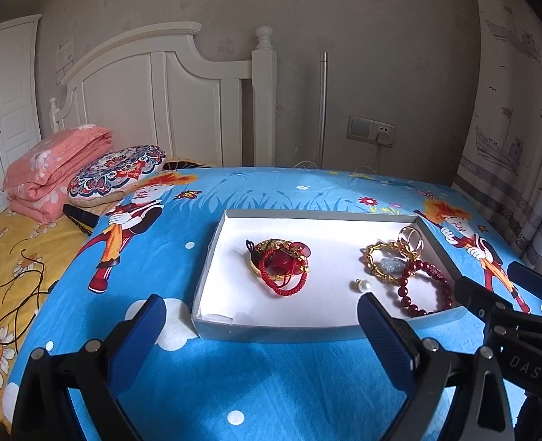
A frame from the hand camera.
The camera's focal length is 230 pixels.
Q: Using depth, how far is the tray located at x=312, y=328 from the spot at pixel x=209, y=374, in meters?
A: It's about 0.09 m.
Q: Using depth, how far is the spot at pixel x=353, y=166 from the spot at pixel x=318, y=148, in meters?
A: It's about 0.18 m.
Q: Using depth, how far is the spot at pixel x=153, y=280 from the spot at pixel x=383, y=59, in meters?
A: It's about 0.91 m.
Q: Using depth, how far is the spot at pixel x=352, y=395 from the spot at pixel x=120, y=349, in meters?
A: It's about 0.17 m.
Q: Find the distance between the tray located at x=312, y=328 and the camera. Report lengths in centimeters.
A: I'd say 17 cm.
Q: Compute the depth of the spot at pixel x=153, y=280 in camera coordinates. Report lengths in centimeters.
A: Looks like 24 cm.
